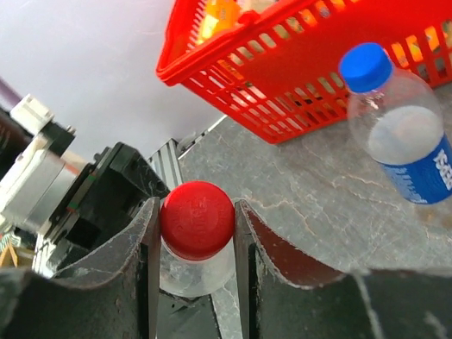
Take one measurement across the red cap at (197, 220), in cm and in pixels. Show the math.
Actual span: about 3.2 cm
Opposite edges: (197, 181), (197, 260)
Apparent span = 260 - 181 = 79 px
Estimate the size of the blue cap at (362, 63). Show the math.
Actual span: about 3.2 cm
Opposite edges: (353, 48), (378, 87)
Apparent span = sqrt((378 - 353)^2 + (87 - 48)^2) = 46 px
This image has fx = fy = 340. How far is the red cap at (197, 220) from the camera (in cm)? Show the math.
Depth = focal length * actual span / apparent span = 340 * 3.2 / 79 = 13.8 cm
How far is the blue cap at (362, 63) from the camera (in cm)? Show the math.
Depth = focal length * actual span / apparent span = 340 * 3.2 / 46 = 23.7 cm
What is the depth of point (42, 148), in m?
0.19
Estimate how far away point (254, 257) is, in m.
0.10
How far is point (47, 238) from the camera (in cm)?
23.1
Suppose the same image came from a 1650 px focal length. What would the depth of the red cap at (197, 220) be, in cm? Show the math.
Depth = focal length * actual span / apparent span = 1650 * 3.2 / 79 = 66.8 cm
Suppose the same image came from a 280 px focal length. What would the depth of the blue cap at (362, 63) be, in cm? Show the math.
Depth = focal length * actual span / apparent span = 280 * 3.2 / 46 = 19.5 cm
